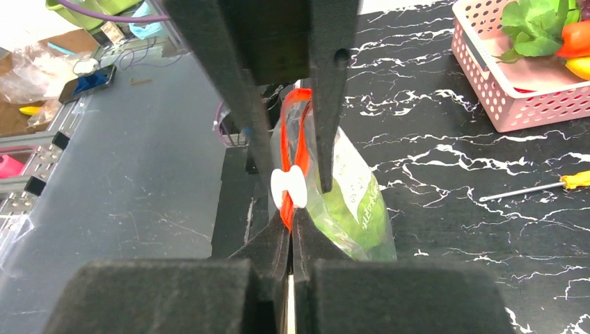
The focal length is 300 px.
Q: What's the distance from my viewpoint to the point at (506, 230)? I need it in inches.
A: About 14in.
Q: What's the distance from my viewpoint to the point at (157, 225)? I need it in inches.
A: About 19in.
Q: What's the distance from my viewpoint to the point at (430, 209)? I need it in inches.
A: About 15in.
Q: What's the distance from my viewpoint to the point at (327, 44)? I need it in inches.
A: About 5in.
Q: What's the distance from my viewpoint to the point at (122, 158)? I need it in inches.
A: About 23in.
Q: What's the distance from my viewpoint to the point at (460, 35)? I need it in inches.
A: About 18in.
